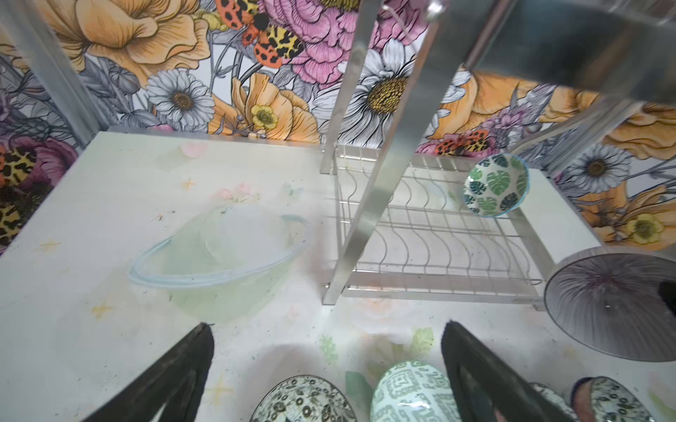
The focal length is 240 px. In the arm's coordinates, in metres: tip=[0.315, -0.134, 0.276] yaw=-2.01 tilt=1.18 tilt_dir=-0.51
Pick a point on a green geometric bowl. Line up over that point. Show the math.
Green geometric bowl: at (413, 390)
Spot straight below the gripper: (294, 391)
Offset right in the image ≈ 0.152 m
Offset up in the image ≈ 0.003 m
Image right, in the arm's axes = (cos(yaw), sin(yaw)) = (cos(-2.01), sin(-2.01)) = (-0.425, -0.905)
Image up, in the arm's axes = (-sin(yaw), cos(yaw)) = (0.905, -0.425)
Move = offset right × image right + offset up × image up = 0.152 × (-0.425, -0.905) + 0.003 × (0.905, -0.425) = (-0.062, -0.139) m
Goal = tip + move = (0.315, -0.134) + (-0.062, -0.139) = (0.253, -0.273) m
Length of the move = √((-0.062)² + (-0.139)²) = 0.152 m
Lined up already (within 0.02 m)? 0.152 ≥ 0.02, so no
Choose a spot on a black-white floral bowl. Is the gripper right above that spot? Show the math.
Black-white floral bowl: at (304, 400)
Spot straight below the gripper: (294, 391)
Offset right in the image ≈ 0.013 m
Offset up in the image ≈ -0.006 m
Image right, in the arm's axes = (cos(yaw), sin(yaw)) = (cos(-2.01), sin(-2.01)) = (-0.425, -0.905)
Image up, in the arm's axes = (-sin(yaw), cos(yaw)) = (0.905, -0.425)
Move = offset right × image right + offset up × image up = 0.013 × (-0.425, -0.905) + (-0.006) × (0.905, -0.425) = (-0.011, -0.009) m
Goal = tip + move = (0.315, -0.134) + (-0.011, -0.009) = (0.304, -0.143) m
Length of the move = √((-0.011)² + (-0.009)²) = 0.014 m
Lined up (within 0.02 m)? 0.014 < 0.02, so yes
